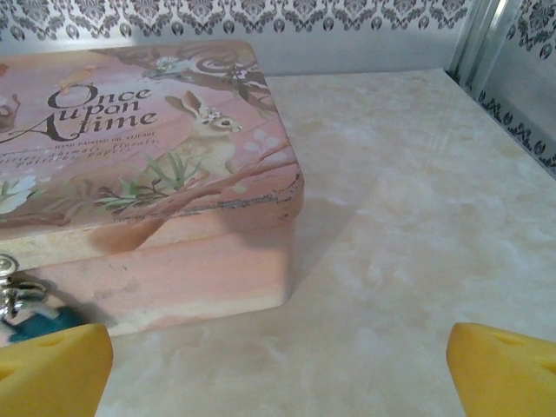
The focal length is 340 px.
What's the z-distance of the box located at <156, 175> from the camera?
141 mm.

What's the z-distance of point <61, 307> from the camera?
151 mm.

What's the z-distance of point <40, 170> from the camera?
145 mm.

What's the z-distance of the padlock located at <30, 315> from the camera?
144 mm.

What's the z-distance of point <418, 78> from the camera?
403 mm.

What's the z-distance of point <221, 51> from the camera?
233 mm.

